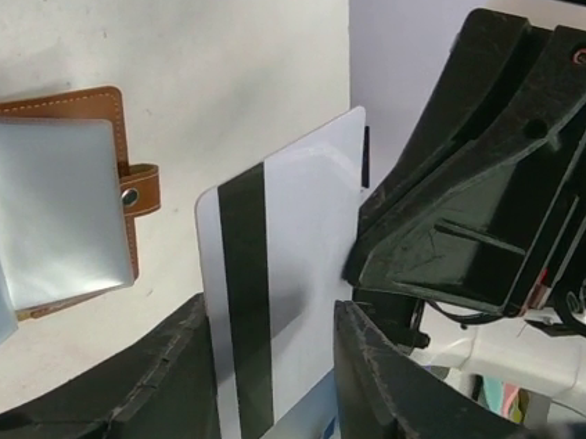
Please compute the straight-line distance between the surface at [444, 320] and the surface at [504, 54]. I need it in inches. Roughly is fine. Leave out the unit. 13
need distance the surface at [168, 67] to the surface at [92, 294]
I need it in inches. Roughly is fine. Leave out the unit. 6
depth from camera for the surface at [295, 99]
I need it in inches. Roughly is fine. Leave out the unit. 23
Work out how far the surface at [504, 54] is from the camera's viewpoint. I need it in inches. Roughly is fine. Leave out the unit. 8
